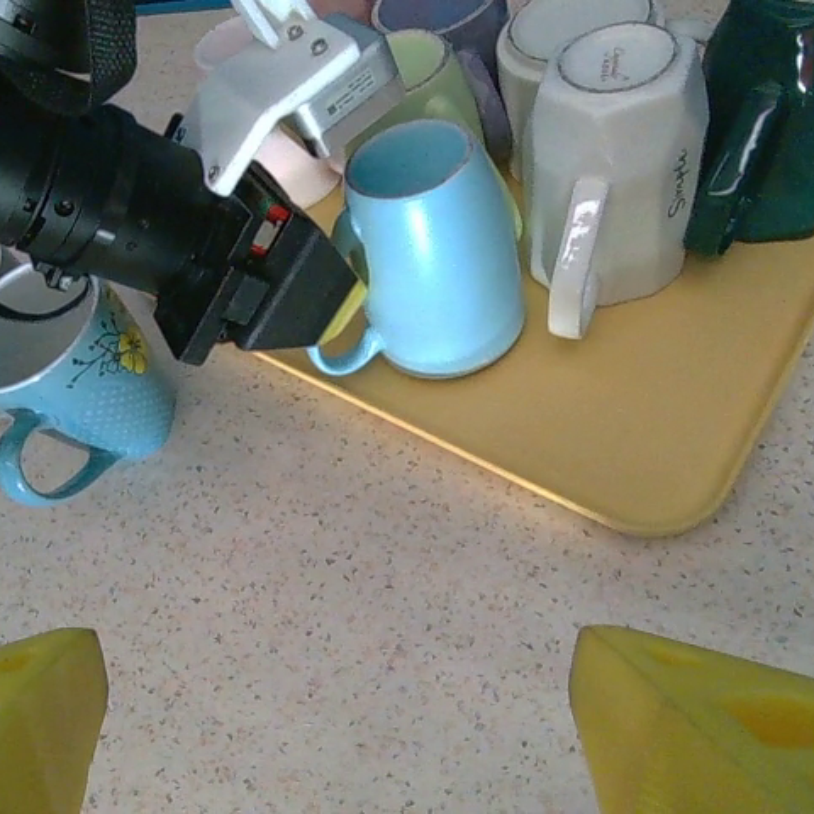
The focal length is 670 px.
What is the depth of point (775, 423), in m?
0.292
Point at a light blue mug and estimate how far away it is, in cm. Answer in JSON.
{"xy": [434, 255], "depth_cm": 28.3}
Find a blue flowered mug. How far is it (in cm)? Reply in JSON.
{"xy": [70, 382], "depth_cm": 30.6}
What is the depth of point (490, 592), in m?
0.292
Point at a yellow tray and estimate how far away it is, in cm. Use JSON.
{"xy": [630, 424], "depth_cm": 30.8}
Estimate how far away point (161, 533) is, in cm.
35.8
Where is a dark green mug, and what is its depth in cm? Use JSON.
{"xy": [782, 119], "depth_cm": 28.5}
